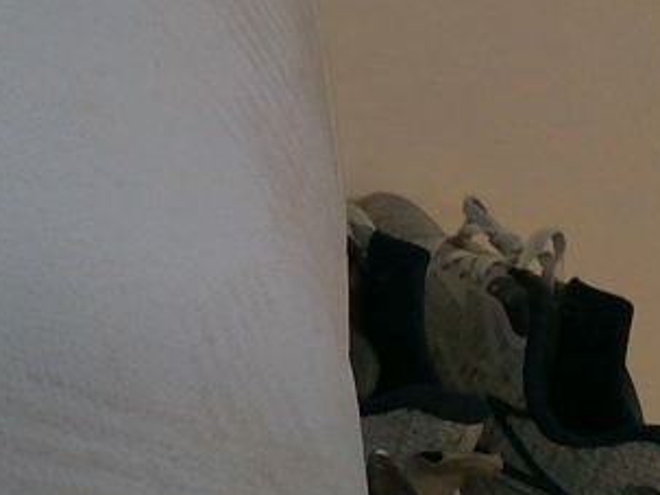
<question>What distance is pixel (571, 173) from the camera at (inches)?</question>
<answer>22.1 inches</answer>
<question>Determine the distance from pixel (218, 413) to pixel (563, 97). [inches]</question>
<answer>19.6 inches</answer>
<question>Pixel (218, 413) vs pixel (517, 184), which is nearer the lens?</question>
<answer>Pixel (218, 413)</answer>
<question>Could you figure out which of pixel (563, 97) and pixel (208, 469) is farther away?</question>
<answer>Pixel (563, 97)</answer>
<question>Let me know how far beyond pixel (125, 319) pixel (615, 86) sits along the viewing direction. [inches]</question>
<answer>18.3 inches</answer>
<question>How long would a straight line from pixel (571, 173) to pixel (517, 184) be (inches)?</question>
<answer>1.4 inches</answer>
